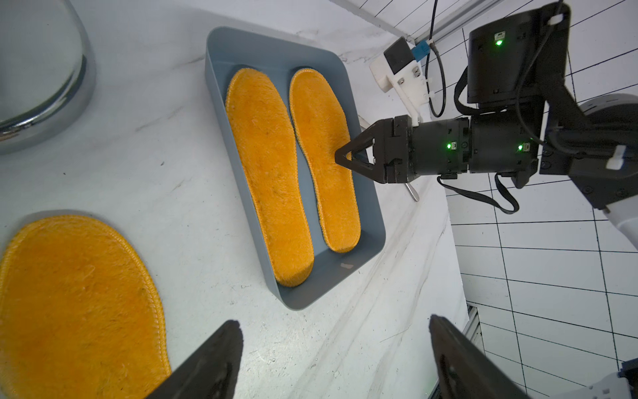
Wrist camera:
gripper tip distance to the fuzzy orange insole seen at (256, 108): 9 in.
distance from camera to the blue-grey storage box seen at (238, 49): 9 in.
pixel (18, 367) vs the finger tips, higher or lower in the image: Lower.
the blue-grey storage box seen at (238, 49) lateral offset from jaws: Left 4 in.
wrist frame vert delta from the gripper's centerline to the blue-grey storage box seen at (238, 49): Up 4 in.
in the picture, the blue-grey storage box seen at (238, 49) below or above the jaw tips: Above.
